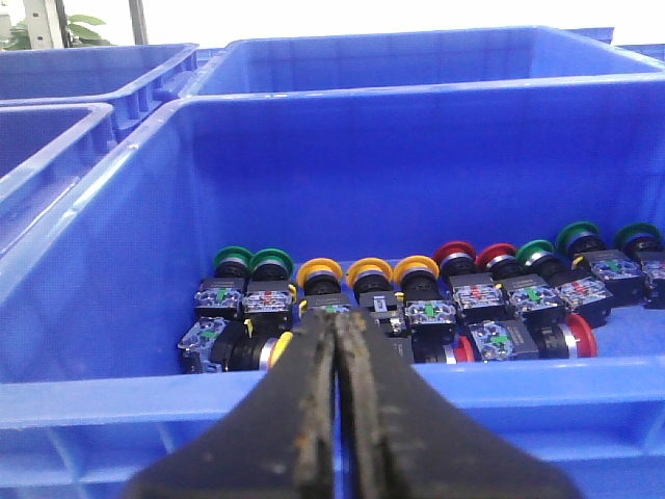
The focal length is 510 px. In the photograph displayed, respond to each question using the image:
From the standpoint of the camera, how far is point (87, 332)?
23.3cm

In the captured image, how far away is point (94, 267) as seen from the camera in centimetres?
24.3

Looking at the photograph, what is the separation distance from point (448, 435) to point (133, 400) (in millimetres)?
104

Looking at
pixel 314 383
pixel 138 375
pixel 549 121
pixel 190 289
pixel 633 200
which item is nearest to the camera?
pixel 314 383

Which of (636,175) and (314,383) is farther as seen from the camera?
(636,175)

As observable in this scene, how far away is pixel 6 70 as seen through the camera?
2.187ft

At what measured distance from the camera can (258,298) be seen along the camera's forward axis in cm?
38.3

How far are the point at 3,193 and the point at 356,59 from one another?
0.517 meters

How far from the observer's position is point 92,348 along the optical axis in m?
0.236

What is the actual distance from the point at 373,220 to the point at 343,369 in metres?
0.349

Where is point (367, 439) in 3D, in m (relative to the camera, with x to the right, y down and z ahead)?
(0.005, 0.029, 0.070)

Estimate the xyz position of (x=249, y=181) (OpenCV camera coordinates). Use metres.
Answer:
(-0.070, -0.039, 0.428)

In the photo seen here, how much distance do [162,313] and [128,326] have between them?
0.051m

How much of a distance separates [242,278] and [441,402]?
341mm

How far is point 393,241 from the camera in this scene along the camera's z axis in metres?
0.461

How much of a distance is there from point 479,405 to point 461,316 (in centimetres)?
24.7

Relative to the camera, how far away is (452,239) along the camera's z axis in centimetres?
46.1

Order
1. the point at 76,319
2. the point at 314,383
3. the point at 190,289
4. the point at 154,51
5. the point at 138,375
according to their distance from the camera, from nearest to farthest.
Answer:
1. the point at 314,383
2. the point at 76,319
3. the point at 138,375
4. the point at 190,289
5. the point at 154,51

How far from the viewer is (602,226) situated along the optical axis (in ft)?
1.507

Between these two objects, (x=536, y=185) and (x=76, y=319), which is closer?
(x=76, y=319)

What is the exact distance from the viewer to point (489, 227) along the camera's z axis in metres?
0.456

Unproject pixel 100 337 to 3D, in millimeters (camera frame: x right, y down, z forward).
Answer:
(-110, 51, 243)

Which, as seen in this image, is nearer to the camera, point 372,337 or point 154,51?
point 372,337
